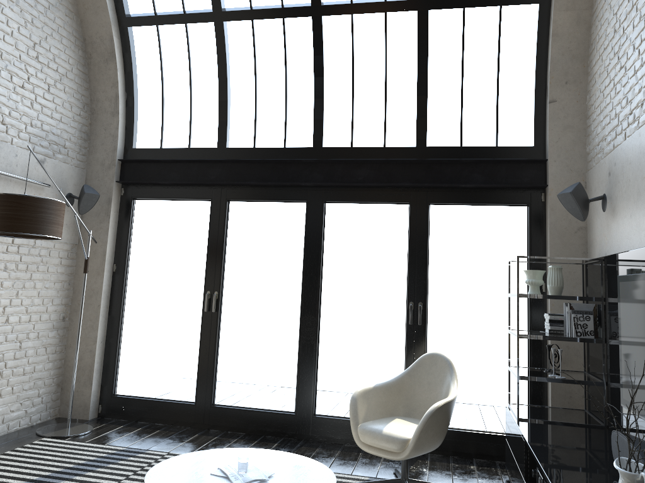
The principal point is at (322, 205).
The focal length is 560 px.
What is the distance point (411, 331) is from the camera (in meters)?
5.09

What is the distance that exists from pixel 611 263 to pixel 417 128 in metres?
2.20

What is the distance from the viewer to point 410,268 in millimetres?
5180

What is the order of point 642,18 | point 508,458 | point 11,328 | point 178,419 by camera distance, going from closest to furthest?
point 642,18
point 508,458
point 11,328
point 178,419

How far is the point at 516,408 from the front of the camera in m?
4.26

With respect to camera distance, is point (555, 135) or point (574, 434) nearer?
point (574, 434)

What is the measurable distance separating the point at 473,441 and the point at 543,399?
2.28 ft

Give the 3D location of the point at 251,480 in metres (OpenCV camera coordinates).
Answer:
(-0.40, 1.53, 3.09)

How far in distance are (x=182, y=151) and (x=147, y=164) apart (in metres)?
0.40

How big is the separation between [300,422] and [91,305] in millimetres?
2416

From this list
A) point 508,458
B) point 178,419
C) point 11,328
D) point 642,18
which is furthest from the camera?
point 178,419

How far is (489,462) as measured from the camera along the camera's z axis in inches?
187

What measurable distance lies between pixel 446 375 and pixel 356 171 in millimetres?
2074

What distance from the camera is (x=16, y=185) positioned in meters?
4.94

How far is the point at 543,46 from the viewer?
5052 mm

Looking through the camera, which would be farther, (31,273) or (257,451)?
(31,273)

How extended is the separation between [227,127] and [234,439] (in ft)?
9.91

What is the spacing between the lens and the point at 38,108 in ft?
17.1

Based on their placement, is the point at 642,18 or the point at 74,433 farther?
the point at 74,433

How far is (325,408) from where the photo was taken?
6.55m

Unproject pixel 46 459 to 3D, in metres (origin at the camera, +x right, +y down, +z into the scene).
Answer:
(-2.10, 1.93, 4.23)

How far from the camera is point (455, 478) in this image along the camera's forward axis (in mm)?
4294

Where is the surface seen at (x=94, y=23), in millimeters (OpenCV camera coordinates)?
(-2354, -1882, 5763)
